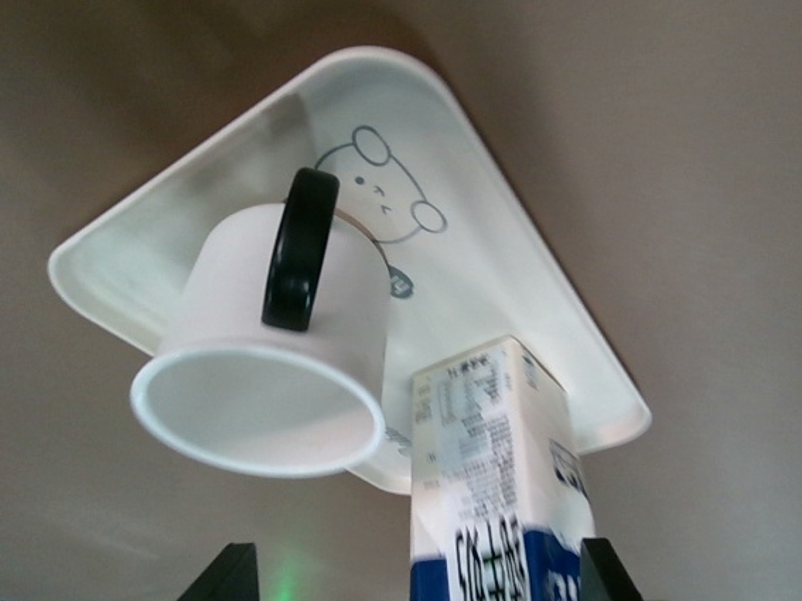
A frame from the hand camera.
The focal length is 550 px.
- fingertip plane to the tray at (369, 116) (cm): 5.5
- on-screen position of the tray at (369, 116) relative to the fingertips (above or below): above
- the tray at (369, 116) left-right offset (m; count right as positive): -0.023
